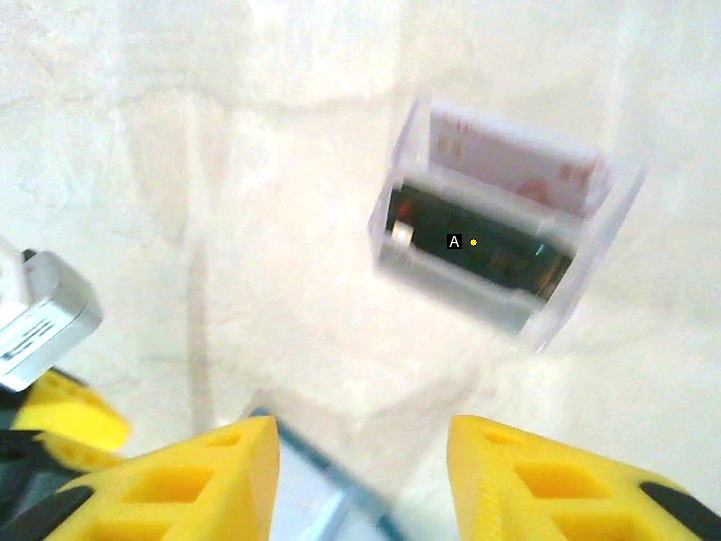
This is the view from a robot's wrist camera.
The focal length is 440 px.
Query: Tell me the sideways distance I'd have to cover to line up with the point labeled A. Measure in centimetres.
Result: 5.4cm right
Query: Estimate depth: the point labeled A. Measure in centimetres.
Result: 20.8cm
